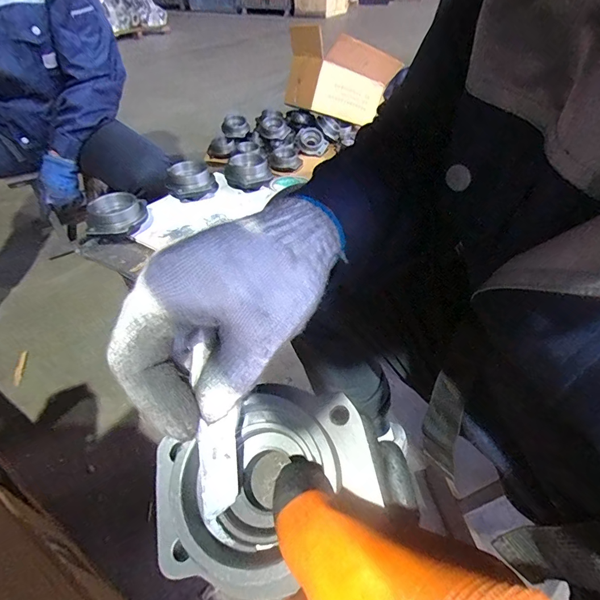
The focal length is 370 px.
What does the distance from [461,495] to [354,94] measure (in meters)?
1.403

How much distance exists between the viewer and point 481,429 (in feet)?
0.810

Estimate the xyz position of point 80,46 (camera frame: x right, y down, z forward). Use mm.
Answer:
(-494, -570, 843)

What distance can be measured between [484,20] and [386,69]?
4.958ft

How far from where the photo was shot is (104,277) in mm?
1054

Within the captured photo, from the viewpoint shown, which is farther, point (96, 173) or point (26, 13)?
point (96, 173)

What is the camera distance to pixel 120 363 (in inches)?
6.13

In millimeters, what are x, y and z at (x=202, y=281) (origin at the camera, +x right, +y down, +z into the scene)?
(-41, -8, 157)

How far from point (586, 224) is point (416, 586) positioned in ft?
0.463

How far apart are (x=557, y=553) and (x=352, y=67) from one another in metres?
1.549

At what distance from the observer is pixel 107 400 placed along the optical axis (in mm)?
742

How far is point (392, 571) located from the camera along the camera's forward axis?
128 mm

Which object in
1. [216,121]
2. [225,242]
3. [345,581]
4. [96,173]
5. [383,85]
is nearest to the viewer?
[345,581]

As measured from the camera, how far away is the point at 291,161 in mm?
1294

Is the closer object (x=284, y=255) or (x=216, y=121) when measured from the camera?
(x=284, y=255)

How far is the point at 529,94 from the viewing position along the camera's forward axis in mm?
175

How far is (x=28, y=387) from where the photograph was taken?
0.759 m

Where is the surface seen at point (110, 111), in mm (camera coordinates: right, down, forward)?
(-480, -479, 948)

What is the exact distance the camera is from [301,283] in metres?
0.171

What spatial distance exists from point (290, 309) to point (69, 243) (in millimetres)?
1217

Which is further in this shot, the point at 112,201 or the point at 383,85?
the point at 383,85

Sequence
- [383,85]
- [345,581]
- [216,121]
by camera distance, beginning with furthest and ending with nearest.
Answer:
[216,121] → [383,85] → [345,581]

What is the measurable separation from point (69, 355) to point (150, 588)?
1.681 ft
